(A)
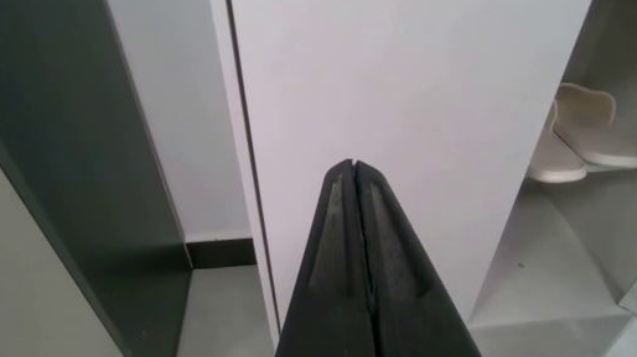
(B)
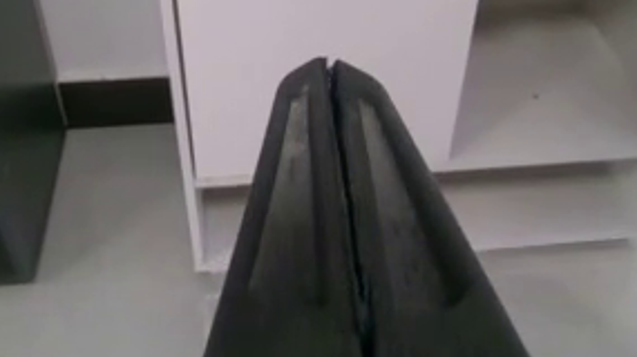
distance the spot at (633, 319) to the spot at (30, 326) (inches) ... 23
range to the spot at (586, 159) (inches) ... 27
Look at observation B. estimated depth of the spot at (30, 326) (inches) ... 27
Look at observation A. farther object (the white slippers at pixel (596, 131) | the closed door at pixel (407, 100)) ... white slippers
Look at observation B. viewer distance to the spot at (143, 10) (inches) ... 32
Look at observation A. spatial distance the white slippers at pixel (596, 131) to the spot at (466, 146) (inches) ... 10
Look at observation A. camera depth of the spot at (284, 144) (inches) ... 12
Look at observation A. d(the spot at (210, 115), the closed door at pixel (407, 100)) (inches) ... 14
